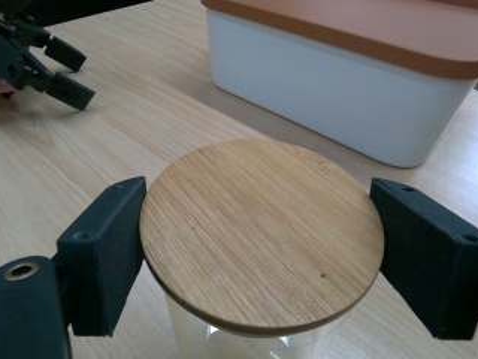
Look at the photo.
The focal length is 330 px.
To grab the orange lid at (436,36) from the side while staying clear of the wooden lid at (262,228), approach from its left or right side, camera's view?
right
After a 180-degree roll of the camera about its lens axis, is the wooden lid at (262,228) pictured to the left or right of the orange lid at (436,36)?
right
